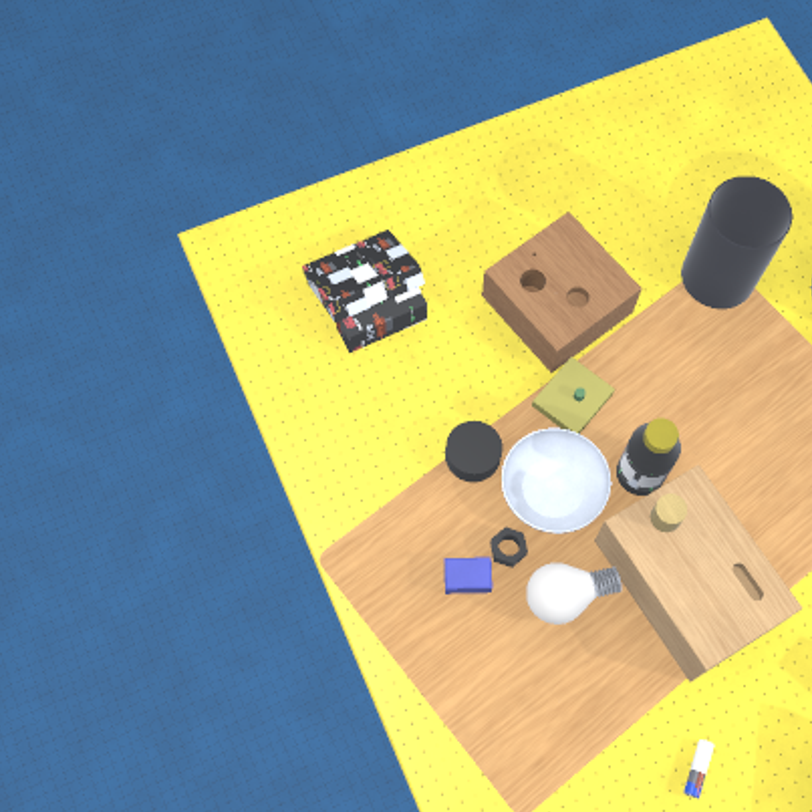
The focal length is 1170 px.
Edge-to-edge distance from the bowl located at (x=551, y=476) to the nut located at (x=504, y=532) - 0.009 m
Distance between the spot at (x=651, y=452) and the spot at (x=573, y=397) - 0.133 m
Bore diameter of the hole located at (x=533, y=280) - 0.026 m
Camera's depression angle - 68°
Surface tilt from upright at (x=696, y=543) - 90°
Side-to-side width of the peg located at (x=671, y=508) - 0.029 m
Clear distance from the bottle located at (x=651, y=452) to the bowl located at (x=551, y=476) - 0.013 m
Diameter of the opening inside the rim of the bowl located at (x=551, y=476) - 0.103 m
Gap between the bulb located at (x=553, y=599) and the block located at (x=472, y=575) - 0.032 m
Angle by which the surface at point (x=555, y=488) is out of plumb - 90°
